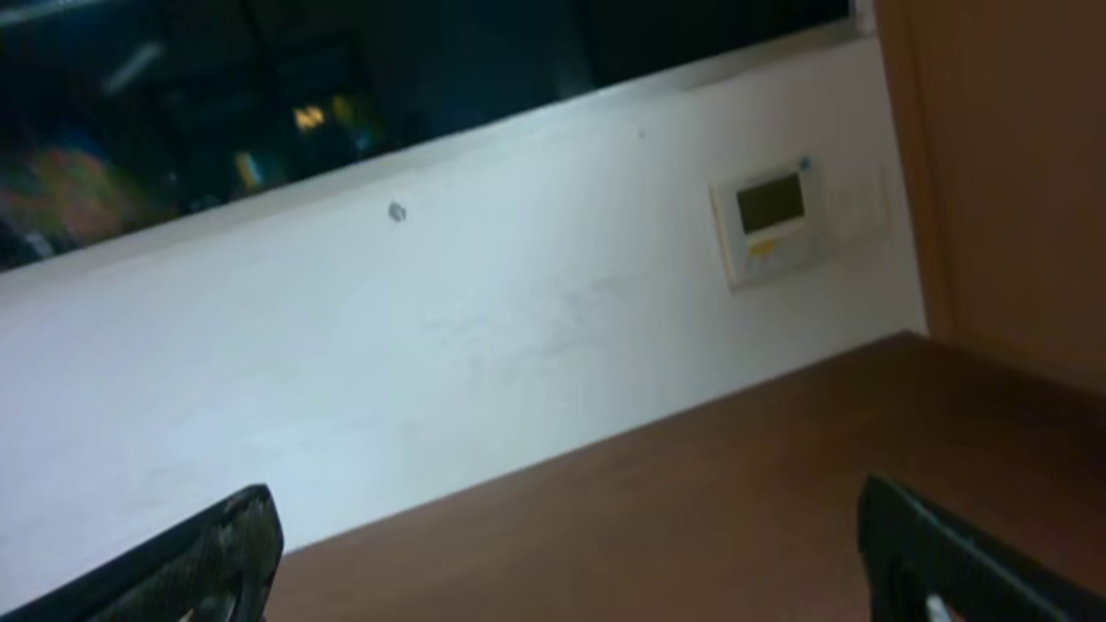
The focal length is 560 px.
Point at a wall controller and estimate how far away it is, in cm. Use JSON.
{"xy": [778, 227], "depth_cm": 64.9}
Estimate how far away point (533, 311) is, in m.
0.636
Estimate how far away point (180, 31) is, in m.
0.539
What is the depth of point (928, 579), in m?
0.076
